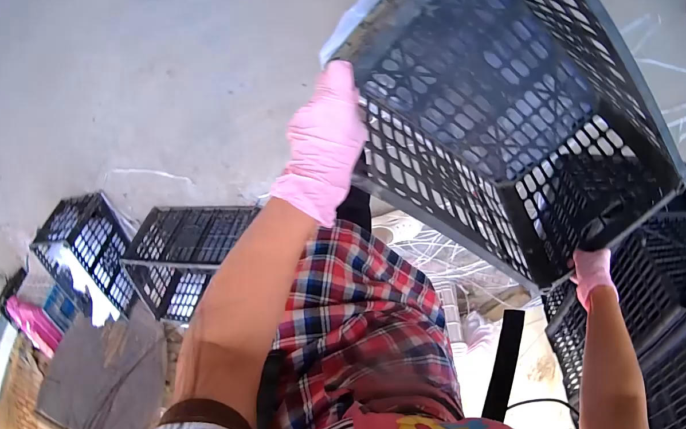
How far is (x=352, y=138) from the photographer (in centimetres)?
32.2

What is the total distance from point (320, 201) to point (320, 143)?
53 mm

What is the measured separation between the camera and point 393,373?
380 millimetres

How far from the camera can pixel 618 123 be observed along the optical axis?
1.611ft

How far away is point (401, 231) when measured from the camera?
45.96 inches

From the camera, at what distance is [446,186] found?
1.777 feet

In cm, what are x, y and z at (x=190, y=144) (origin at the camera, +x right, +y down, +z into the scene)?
(-50.8, -22.8, 106.3)

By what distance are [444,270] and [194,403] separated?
128.8 centimetres

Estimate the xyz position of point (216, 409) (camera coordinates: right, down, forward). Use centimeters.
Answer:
(-9.4, 13.1, 20.7)

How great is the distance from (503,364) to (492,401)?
0.172ft

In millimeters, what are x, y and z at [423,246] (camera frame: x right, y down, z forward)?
(297, 118, 1278)

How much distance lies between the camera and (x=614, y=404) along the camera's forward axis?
0.774 feet

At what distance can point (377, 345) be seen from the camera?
419 millimetres

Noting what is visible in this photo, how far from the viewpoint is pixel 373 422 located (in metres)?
0.232

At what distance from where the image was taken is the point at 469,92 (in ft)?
1.925

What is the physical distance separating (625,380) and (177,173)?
1295 millimetres
